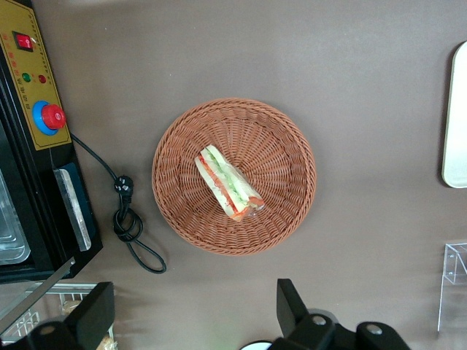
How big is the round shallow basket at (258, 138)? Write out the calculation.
True size ≈ 29.0 cm
Edge pixels: (152, 176), (315, 176)
Size in the image = 315 − 152 = 163 px
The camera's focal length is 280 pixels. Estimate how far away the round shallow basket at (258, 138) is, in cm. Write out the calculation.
Distance from the camera = focal length × true size / size in the image = 280 × 29.0 / 163 = 49.8 cm
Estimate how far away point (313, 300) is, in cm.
62.7
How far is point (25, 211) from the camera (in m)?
0.446
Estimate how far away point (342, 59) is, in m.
0.497
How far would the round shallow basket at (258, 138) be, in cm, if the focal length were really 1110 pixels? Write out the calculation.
Distance from the camera = focal length × true size / size in the image = 1110 × 29.0 / 163 = 197.5 cm
